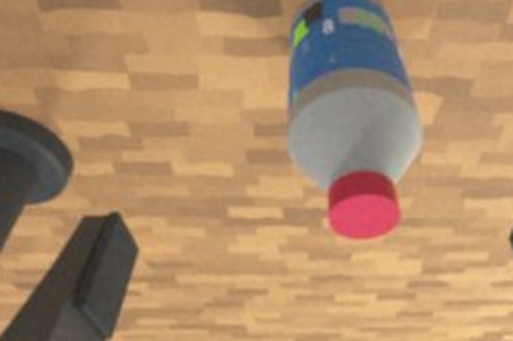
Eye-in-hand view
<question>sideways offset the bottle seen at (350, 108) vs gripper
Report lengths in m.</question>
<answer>Something like 0.014 m right.</answer>
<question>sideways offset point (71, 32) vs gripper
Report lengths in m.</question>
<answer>Something like 0.156 m left.</answer>
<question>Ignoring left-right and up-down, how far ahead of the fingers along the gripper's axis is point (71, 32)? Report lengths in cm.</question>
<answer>About 20.5 cm.</answer>
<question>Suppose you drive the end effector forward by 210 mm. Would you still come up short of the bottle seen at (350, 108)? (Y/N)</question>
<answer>N</answer>
